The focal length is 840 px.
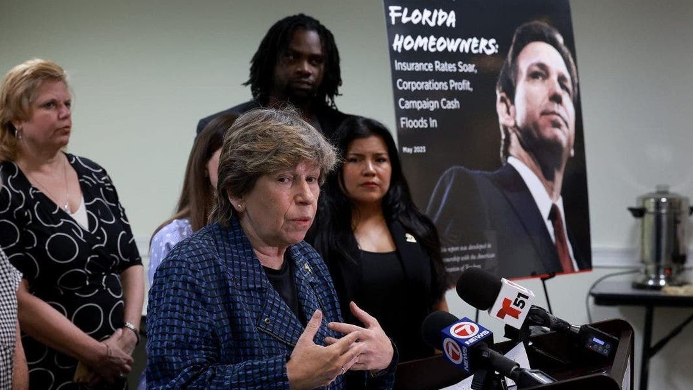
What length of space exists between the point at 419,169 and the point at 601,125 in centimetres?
214

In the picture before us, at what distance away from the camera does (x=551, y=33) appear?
3.16 m

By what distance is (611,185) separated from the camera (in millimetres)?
4597

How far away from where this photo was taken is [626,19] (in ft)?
14.9

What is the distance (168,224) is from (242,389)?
1.05 meters

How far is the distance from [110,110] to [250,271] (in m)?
3.73

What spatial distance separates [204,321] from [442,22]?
67.5 inches

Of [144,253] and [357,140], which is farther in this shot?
[144,253]

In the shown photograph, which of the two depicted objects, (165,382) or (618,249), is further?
(618,249)

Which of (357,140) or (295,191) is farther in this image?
(357,140)

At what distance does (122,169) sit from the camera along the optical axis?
5.02 metres

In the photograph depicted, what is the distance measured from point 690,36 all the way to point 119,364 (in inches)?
136

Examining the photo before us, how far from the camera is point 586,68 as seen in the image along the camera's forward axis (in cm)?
460

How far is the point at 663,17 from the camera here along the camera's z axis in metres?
4.52

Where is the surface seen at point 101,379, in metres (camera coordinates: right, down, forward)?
(-0.76, 0.57, 2.59)

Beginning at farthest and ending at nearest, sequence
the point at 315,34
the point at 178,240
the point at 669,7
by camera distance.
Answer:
the point at 669,7, the point at 315,34, the point at 178,240

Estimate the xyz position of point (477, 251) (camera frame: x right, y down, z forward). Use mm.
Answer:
(460, 198, 2973)

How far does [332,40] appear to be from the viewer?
2.88 metres

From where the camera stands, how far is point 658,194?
173 inches

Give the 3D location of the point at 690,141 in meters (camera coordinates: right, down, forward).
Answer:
(1.83, -0.28, 4.50)

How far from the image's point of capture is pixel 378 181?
265 centimetres

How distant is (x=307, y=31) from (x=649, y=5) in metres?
2.52

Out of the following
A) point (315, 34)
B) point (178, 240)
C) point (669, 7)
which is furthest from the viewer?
point (669, 7)
